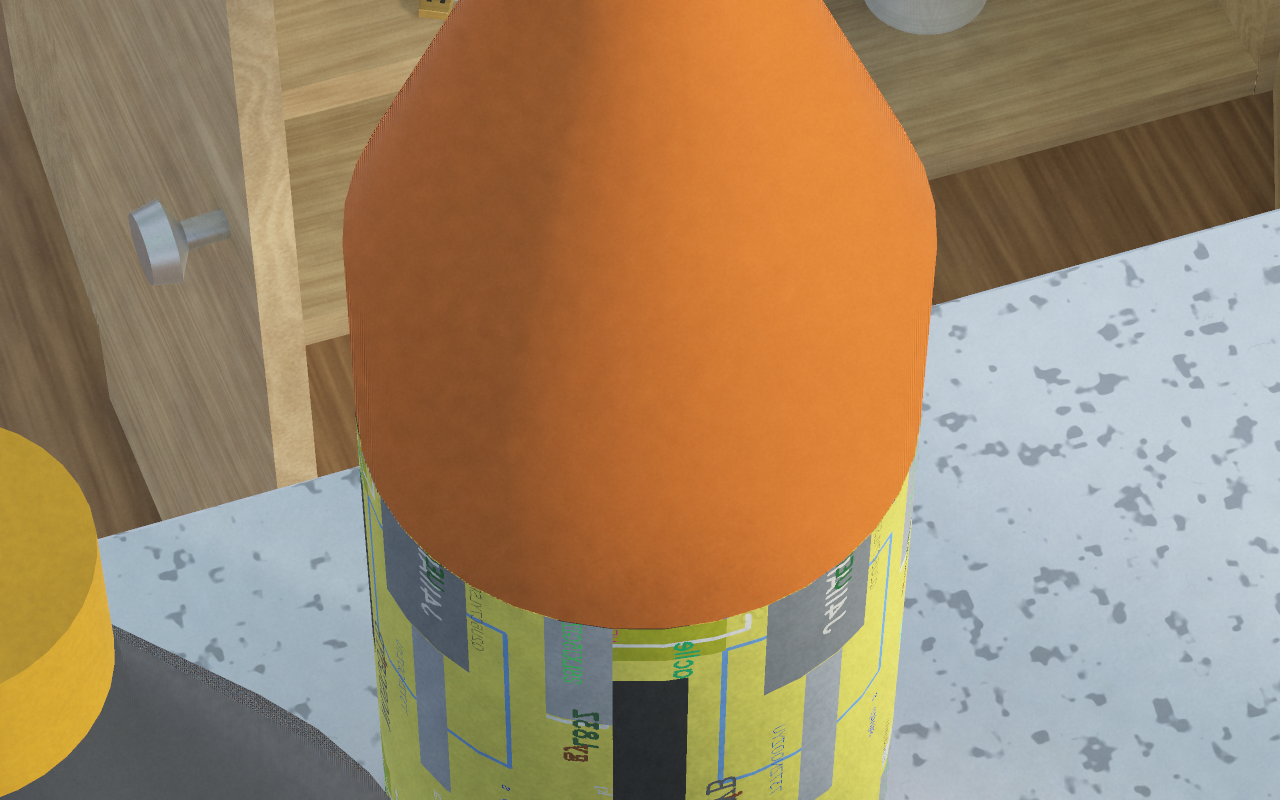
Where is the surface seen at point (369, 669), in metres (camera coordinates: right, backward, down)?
(-0.046, -0.724, 0.046)

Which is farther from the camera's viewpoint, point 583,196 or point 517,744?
point 517,744

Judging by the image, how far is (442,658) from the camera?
22.50 inches

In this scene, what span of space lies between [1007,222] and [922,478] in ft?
3.516

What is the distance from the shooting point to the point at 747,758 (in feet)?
1.895

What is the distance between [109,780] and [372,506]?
0.198 m

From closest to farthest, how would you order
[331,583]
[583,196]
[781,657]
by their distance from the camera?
1. [583,196]
2. [781,657]
3. [331,583]

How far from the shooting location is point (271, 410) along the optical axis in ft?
4.493

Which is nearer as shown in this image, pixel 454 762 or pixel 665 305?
pixel 665 305

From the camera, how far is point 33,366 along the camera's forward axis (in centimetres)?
176.2

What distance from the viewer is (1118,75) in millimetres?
1841

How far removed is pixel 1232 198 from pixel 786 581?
4.260 ft

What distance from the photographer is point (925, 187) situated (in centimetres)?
54.2

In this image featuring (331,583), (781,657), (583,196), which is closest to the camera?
(583,196)

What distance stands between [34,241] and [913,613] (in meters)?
1.118

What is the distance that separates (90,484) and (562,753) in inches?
46.11

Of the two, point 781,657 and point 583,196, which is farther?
point 781,657

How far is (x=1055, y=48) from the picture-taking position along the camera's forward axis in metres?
1.850

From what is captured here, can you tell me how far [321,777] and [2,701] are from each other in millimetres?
68

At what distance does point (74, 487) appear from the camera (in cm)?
36.1

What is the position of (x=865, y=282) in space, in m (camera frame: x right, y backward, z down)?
(0.028, -0.522, -0.014)

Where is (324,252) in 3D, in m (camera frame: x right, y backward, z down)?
(-0.132, -1.778, -0.062)

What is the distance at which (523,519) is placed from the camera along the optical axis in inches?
21.00
